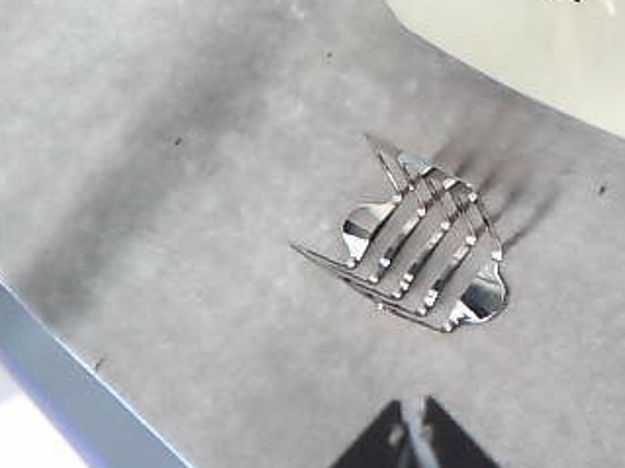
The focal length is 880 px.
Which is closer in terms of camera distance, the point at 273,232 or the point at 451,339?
the point at 451,339

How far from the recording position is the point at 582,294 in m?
0.435

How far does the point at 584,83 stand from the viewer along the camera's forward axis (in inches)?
15.81

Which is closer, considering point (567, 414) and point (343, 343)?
point (567, 414)

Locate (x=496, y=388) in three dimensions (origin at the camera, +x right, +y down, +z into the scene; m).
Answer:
(0.093, 0.079, 0.439)

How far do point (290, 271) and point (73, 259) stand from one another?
0.176 meters

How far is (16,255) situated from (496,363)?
14.60 inches

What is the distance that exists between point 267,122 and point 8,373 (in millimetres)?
241

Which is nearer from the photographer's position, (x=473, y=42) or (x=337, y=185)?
(x=473, y=42)

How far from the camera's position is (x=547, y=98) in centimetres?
45.9

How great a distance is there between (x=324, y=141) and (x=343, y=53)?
0.212 ft

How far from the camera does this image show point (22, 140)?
703mm

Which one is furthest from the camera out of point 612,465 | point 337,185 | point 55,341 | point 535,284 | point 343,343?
point 55,341

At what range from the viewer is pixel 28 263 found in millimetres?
645

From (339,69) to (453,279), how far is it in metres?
0.175

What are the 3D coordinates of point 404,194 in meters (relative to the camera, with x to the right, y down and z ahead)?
(0.053, -0.023, 0.511)

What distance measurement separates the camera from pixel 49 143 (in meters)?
0.685

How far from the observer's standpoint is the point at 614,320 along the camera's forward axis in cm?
42.2

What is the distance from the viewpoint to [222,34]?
2.106 feet

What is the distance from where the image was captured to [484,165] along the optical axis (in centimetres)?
49.3

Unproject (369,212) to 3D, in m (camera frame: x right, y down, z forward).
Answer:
(0.033, -0.013, 0.521)

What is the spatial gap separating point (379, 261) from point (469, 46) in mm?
130

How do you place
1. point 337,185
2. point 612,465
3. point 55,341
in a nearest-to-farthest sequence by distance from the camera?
point 612,465 → point 337,185 → point 55,341
